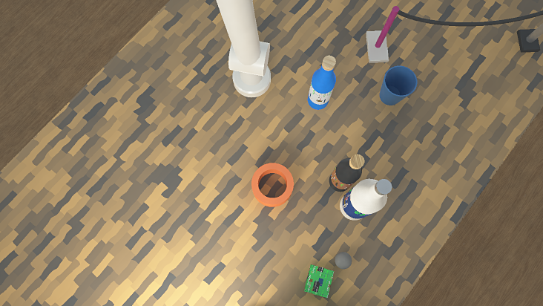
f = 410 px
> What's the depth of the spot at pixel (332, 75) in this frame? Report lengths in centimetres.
99.7 centimeters
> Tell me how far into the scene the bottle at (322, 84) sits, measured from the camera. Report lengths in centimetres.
101.0 centimeters
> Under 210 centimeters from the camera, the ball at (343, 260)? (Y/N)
Y
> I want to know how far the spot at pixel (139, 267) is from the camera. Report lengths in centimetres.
104.9 centimeters
